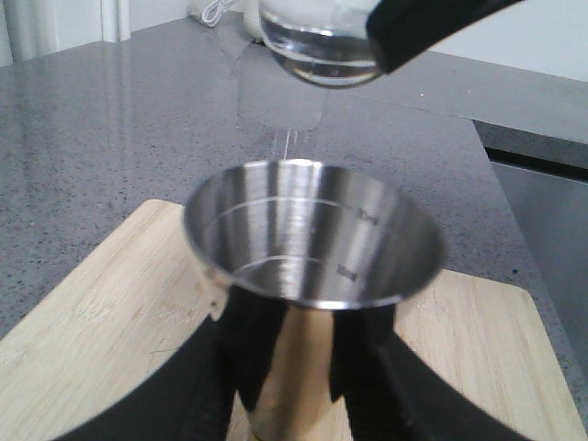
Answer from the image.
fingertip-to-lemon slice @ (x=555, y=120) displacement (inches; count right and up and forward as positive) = lemon slice not visible
